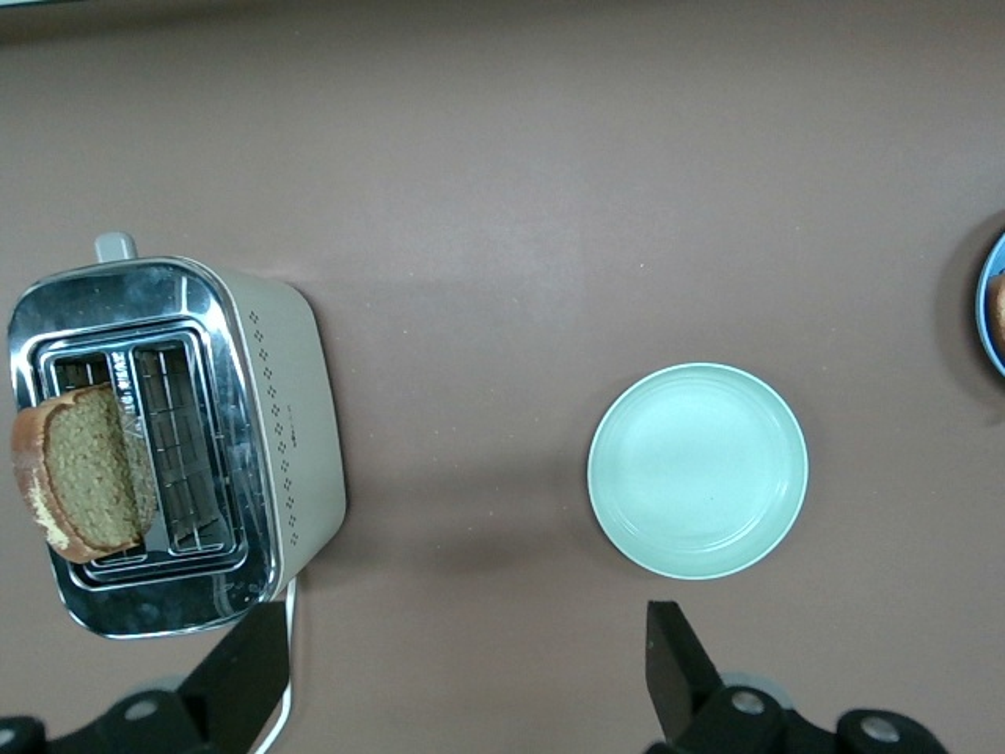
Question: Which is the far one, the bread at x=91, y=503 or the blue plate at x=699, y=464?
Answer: blue plate

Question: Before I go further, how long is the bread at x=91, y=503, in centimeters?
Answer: 10.0

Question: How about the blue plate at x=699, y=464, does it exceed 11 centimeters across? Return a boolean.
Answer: True

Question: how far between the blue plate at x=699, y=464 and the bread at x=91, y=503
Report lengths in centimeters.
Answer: 47.4

